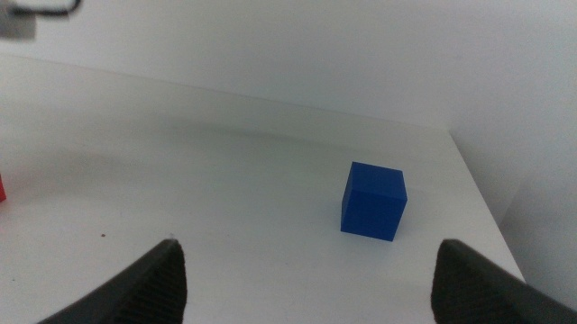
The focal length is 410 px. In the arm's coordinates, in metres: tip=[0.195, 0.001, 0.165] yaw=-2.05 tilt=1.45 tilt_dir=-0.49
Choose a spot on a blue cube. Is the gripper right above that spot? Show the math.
Blue cube: pixel (375, 193)
Where the gripper would land: below the image
Error right in the image ≈ 0.083 m
Error up in the image ≈ 0.216 m
Image right, in the arm's axes = (cos(yaw), sin(yaw)) = (cos(-2.05), sin(-2.05)) = (-0.461, -0.887)
Image up, in the arm's axes = (-sin(yaw), cos(yaw)) = (0.887, -0.461)
Move = error right · image right + error up · image up = 0.083 · (-0.461, -0.887) + 0.216 · (0.887, -0.461) = (0.153, -0.173) m
Goal = tip + move = (0.195, 0.001) + (0.153, -0.173) = (0.348, -0.172) m
Length of the move = √(0.153² + (-0.173)²) = 0.231 m
Lined up (within 0.02 m)? 0.231 ≥ 0.02, so no
